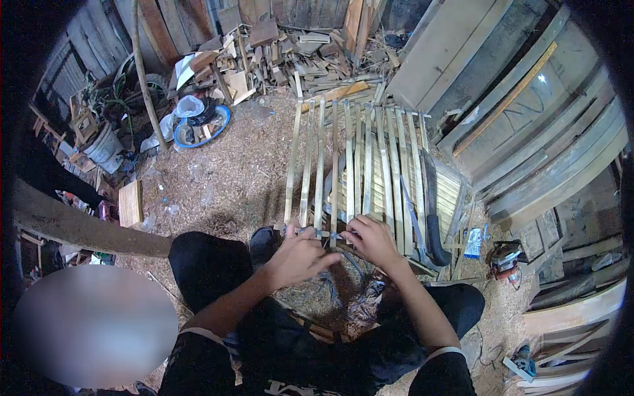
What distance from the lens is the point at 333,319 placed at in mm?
727

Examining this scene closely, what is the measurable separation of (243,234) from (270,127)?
0.62 metres

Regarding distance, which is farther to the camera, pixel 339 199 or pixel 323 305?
pixel 323 305

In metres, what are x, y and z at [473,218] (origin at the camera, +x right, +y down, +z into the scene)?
(0.798, 0.080, 0.879)

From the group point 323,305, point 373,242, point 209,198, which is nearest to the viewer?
point 373,242

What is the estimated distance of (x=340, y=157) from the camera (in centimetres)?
56.6

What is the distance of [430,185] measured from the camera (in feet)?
1.73

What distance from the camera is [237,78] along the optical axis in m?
1.05

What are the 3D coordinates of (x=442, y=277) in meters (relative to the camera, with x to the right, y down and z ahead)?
(0.553, 0.346, 0.794)

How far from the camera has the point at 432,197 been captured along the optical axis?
0.51m

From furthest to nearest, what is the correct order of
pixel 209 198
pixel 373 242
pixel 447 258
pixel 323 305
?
1. pixel 209 198
2. pixel 323 305
3. pixel 447 258
4. pixel 373 242

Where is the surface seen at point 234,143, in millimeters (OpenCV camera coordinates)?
(-503, -337, 1025)

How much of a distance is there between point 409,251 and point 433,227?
8.9 centimetres

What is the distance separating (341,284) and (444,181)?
21.50 inches

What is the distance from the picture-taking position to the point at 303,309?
29.09 inches

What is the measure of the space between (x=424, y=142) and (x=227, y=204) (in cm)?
85.9

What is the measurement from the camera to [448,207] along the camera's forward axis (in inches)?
20.71

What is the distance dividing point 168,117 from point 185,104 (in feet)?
1.19

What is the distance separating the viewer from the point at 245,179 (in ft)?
3.05

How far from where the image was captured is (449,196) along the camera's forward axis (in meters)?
0.54

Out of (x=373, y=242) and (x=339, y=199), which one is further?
(x=339, y=199)

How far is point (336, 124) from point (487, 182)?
2.959 ft

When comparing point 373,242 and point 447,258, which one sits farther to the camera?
point 447,258
